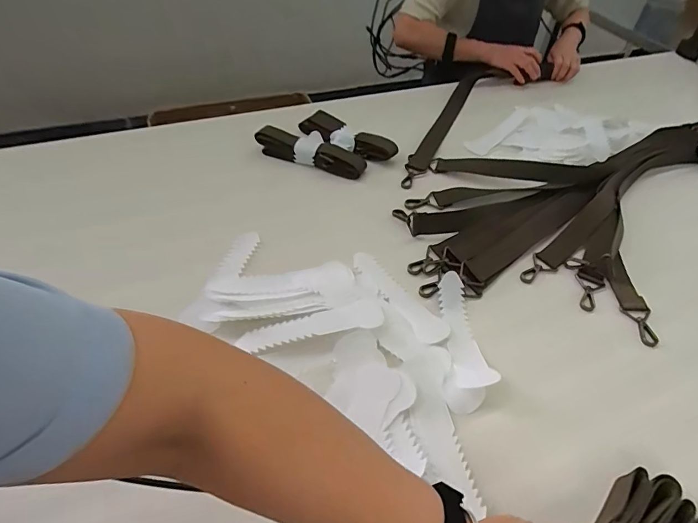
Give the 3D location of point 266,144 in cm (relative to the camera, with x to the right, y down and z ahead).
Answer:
(-14.4, -20.8, 78.5)

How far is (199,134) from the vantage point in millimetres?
829

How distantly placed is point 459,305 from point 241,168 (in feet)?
1.504

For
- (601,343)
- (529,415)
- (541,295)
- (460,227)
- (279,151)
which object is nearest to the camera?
(529,415)

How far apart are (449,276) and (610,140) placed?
0.503 meters

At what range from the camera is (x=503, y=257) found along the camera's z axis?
62.8cm

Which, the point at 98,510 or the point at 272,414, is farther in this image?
the point at 98,510

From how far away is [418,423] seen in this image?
0.466 m

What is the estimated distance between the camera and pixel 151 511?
1.351 feet

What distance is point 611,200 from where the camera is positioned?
0.674m

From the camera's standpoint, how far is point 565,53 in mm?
999

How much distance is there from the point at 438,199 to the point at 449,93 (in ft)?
1.222

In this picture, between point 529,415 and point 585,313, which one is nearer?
point 529,415

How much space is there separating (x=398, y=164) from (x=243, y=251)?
12.80 inches

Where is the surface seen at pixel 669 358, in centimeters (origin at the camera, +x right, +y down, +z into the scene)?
(40.9, 12.5, 52.2)

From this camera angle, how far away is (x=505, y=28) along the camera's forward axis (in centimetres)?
108.5

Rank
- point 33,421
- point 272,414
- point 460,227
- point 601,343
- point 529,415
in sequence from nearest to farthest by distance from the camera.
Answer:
point 33,421 → point 272,414 → point 529,415 → point 601,343 → point 460,227

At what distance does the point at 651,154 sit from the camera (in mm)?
794

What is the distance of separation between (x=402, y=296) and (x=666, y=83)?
1.030 m

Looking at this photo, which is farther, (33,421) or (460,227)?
(460,227)

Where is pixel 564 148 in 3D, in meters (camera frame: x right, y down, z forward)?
(0.408, -0.214, 0.786)

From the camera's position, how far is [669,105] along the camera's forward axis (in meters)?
0.991

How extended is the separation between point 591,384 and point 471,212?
302 millimetres
